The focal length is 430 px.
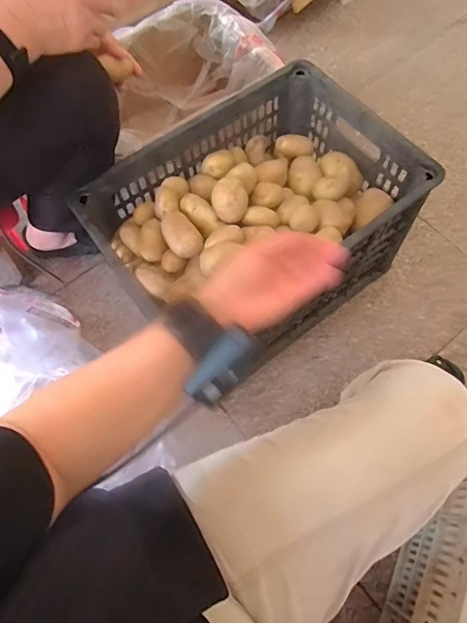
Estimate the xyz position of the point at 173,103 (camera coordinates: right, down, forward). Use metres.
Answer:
(-0.149, -0.520, 1.065)

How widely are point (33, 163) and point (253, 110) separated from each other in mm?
391

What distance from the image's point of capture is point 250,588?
1.193 feet

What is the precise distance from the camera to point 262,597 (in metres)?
0.36

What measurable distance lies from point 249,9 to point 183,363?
4.086ft

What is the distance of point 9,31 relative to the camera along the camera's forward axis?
1.548 ft

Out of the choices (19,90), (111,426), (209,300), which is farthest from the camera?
(19,90)

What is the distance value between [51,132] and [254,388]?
1.816 ft

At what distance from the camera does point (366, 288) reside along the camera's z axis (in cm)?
90.2

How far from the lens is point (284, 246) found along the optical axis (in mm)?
408

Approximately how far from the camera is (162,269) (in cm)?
68.7

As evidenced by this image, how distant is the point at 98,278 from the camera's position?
0.95 metres

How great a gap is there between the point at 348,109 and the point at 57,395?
2.180 feet

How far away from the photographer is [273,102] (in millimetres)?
790

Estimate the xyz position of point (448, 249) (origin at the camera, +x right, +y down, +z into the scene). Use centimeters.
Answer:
(47.1, -13.5, 93.3)

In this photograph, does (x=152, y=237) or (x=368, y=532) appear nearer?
(x=368, y=532)

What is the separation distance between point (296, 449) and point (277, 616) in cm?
14.3

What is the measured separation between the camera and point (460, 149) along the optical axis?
1.05 metres

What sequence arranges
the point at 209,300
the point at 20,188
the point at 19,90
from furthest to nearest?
the point at 20,188 > the point at 19,90 > the point at 209,300

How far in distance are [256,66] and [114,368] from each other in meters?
0.82

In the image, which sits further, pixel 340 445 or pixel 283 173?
pixel 283 173

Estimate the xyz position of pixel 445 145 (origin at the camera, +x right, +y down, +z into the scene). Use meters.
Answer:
(0.526, -0.413, 1.056)

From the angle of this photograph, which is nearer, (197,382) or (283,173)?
(197,382)
